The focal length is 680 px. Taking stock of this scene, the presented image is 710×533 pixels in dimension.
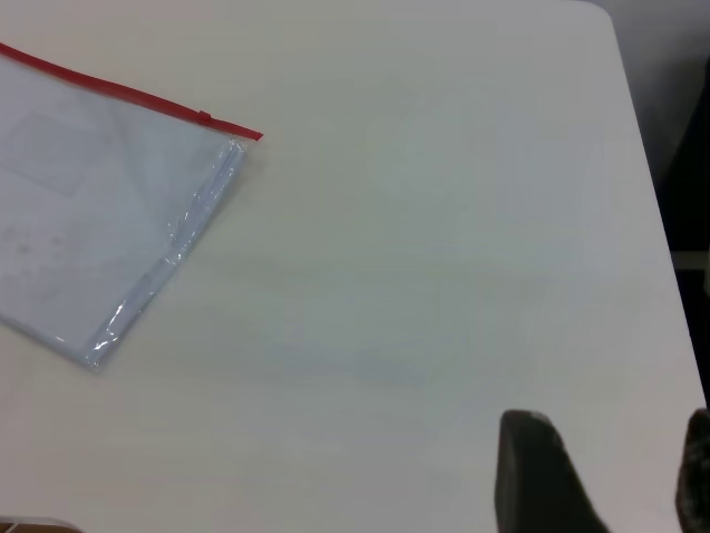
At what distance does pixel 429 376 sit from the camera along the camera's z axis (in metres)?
0.499

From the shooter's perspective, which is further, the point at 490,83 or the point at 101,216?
the point at 490,83

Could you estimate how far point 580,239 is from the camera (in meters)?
0.571

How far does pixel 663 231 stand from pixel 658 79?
43.0 centimetres

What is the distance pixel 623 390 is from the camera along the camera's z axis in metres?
0.503

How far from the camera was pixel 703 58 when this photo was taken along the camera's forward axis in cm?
89.1

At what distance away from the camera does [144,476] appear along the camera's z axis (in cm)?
45.1

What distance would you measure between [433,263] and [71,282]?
0.282m

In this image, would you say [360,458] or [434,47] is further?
[434,47]

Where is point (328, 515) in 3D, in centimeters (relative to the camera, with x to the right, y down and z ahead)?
(-1.8, 16.3, 44.4)

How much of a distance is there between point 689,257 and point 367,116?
1.788 feet

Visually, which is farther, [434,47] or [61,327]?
[434,47]

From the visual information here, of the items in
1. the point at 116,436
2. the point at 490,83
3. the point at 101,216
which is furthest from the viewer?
the point at 490,83

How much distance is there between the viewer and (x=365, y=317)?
1.711ft

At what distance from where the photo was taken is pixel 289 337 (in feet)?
1.671

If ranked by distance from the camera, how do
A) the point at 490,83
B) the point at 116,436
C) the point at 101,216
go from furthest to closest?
the point at 490,83
the point at 101,216
the point at 116,436

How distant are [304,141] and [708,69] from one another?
59.7cm

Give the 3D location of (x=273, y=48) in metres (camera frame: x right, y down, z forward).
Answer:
(-0.080, -0.213, 0.668)

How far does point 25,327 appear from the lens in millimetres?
501

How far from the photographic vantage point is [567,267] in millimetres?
557

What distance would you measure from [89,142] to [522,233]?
1.245 feet

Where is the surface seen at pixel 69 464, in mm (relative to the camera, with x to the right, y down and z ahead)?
(-190, 132, 452)

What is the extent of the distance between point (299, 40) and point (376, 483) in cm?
43.5
